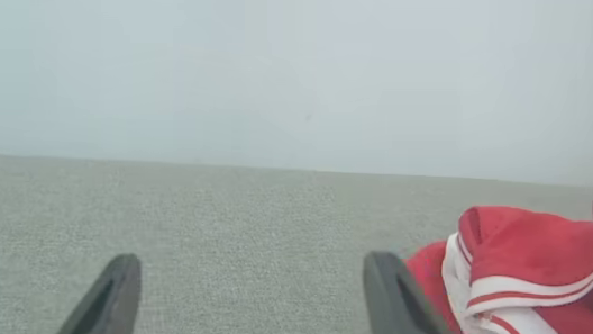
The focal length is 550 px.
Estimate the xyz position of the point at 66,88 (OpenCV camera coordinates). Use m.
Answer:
(-0.230, -0.079, 0.544)

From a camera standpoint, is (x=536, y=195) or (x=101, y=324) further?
(x=536, y=195)

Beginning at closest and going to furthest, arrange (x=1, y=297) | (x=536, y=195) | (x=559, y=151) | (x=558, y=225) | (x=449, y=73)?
(x=1, y=297), (x=558, y=225), (x=536, y=195), (x=449, y=73), (x=559, y=151)

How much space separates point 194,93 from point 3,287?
14.27 inches

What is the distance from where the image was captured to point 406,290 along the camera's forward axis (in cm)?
9.4

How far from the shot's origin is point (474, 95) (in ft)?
2.189

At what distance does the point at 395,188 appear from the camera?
45.1 cm

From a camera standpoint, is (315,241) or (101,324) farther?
(315,241)

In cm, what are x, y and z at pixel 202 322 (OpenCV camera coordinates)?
(-4.4, 7.4, 25.0)

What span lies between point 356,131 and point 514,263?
39.2 centimetres

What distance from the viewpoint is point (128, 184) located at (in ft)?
1.214

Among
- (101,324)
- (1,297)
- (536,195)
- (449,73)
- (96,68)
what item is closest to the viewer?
(101,324)

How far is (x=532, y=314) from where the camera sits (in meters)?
0.246

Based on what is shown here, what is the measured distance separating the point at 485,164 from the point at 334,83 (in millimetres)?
230

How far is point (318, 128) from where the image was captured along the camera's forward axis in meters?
0.633

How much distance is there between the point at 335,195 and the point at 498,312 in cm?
18.3

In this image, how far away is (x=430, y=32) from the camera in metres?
0.625

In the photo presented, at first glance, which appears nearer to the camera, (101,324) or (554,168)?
(101,324)

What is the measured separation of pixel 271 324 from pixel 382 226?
0.141m

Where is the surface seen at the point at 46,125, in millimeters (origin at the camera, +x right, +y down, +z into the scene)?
(-257, -44, 552)

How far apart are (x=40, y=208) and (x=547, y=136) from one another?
61.5 centimetres

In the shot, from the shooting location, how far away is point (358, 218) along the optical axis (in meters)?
0.383

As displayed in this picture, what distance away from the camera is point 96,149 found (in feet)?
1.874
